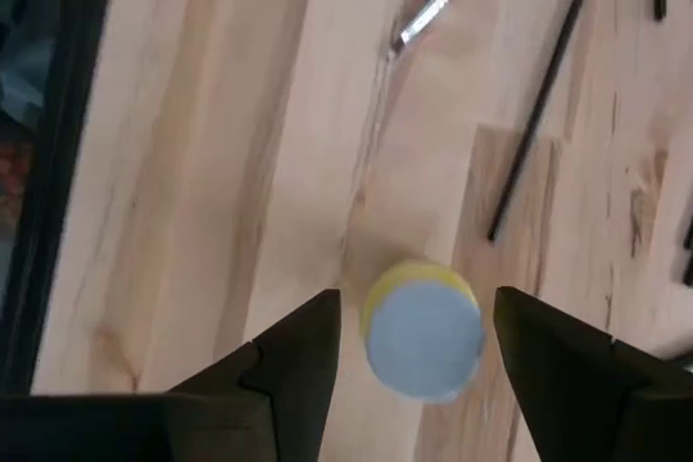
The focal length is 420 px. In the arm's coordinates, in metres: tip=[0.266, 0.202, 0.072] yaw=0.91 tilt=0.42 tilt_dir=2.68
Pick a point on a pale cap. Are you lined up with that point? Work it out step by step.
Pale cap: pixel (424, 329)
Where the gripper would land: (425, 301)
Gap right in the image ~ -0.001 m
Gap up in the image ~ -0.004 m
Image right, in the arm's axes = (cos(yaw), sin(yaw)) = (cos(0.91), sin(0.91)) = (0.614, 0.790)
Image up, in the arm's axes = (-sin(yaw), cos(yaw)) = (-0.790, 0.614)
Move = gap right * image right + gap up * image up = -0.001 * (0.614, 0.790) + (-0.004) * (-0.790, 0.614) = (0.003, -0.003) m
Target = tip + move = (0.266, 0.202) + (0.003, -0.003) = (0.269, 0.199) m
Length of the move = sqrt(0.003**2 + (-0.003)**2) = 0.004 m
Lined up (within 0.02 m)? 0.004 < 0.02, so yes
